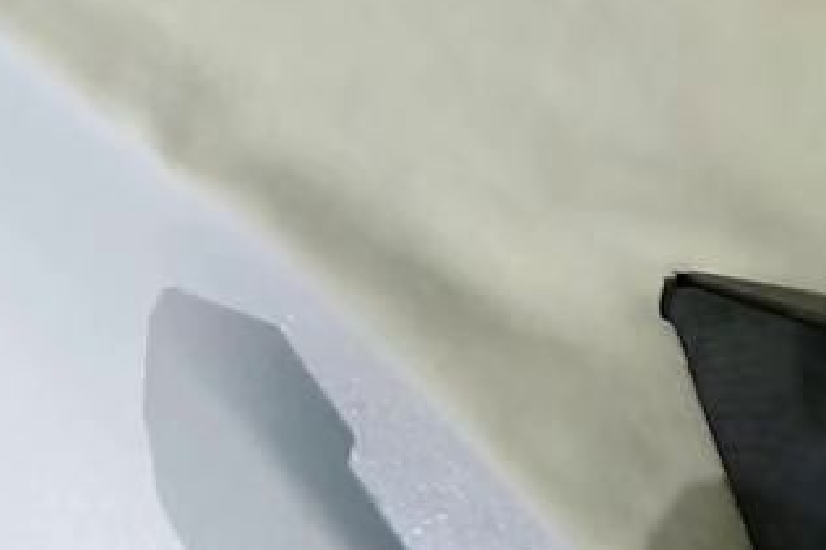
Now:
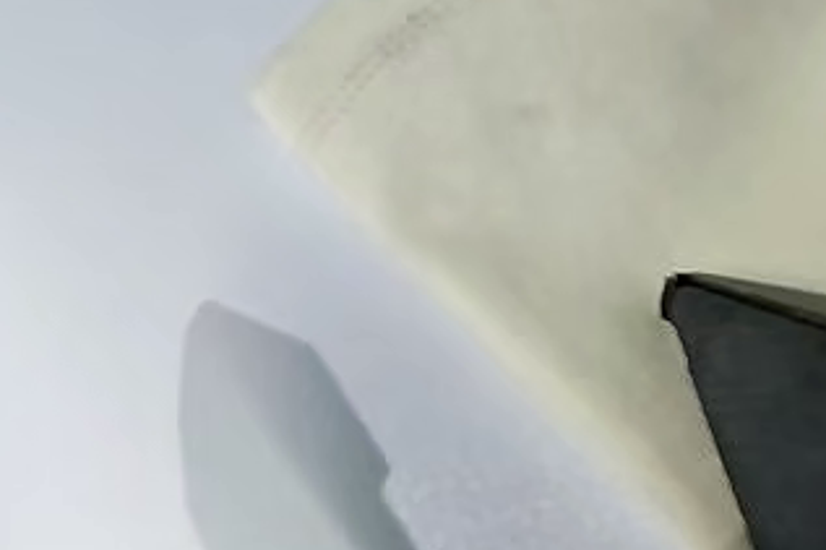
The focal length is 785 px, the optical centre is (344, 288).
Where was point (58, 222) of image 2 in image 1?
out of view
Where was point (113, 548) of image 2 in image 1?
out of view
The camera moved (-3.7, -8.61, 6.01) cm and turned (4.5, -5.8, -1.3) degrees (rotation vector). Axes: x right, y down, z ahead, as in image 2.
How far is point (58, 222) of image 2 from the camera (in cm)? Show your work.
Same point in image 1: out of view, so can't triangulate
Estimated depth: about 16.1 cm
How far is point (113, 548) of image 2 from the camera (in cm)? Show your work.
Same point in image 1: out of view, so can't triangulate
Estimated depth: about 12.6 cm
